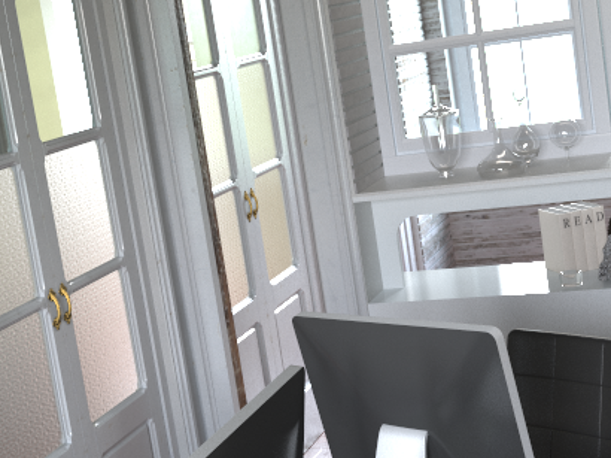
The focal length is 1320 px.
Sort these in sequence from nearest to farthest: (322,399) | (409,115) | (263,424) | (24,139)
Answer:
(263,424) → (322,399) → (24,139) → (409,115)

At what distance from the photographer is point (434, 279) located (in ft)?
14.4

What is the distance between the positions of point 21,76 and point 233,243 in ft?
5.05

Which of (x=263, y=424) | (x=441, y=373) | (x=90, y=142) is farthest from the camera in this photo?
(x=90, y=142)

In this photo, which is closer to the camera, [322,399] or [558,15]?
[322,399]

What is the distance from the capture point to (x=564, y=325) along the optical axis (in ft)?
13.2

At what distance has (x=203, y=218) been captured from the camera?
431 cm

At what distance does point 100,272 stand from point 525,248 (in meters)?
4.33

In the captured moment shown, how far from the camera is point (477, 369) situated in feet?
7.59

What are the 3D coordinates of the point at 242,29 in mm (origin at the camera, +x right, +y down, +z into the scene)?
(-255, -796, 5270)

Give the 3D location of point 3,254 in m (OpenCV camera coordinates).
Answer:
(-0.81, 0.07, 3.49)

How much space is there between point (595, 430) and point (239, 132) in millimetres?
2267

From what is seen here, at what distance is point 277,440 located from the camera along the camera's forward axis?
208cm

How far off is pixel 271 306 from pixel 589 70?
1.69m

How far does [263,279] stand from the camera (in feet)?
17.1

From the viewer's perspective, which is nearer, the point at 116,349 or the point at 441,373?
the point at 441,373

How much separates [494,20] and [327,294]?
39.8 inches

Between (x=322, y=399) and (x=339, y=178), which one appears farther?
(x=339, y=178)

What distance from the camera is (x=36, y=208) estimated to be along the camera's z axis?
143 inches

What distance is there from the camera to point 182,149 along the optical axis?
427cm

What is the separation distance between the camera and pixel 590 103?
165 inches

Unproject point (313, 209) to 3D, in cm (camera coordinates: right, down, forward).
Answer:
(2, -6, 418)

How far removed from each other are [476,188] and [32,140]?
133 cm
